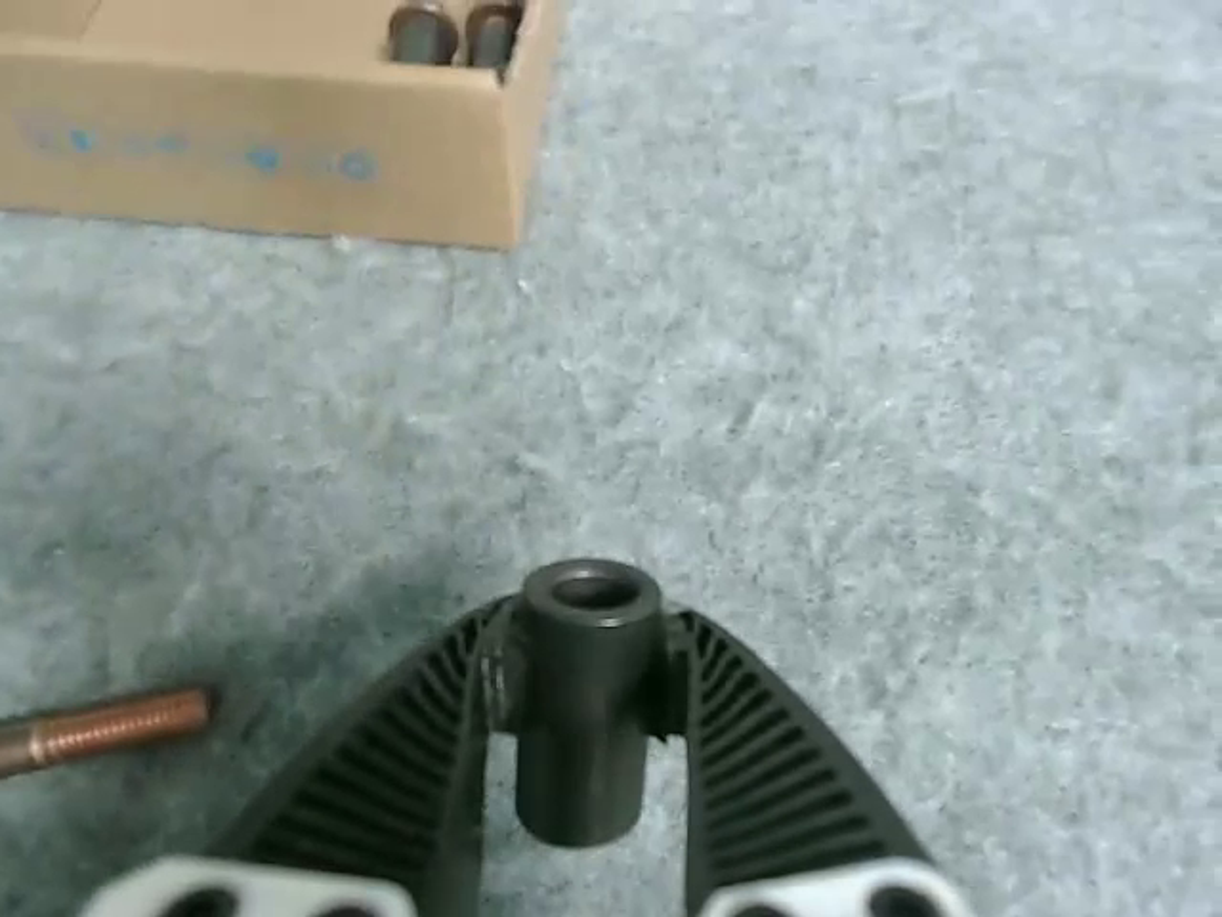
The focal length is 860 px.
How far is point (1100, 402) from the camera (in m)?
0.21
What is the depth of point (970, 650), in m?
0.18
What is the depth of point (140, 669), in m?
0.17
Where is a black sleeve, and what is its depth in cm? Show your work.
Location: (583, 736)
Endpoints: (577, 560), (577, 847)
Apparent size = 847 − 560 = 287 px
Physical size ≈ 4.0 cm
Depth = focal length × physical size / apparent size = 860 × 4.0 / 287 = 12.0 cm
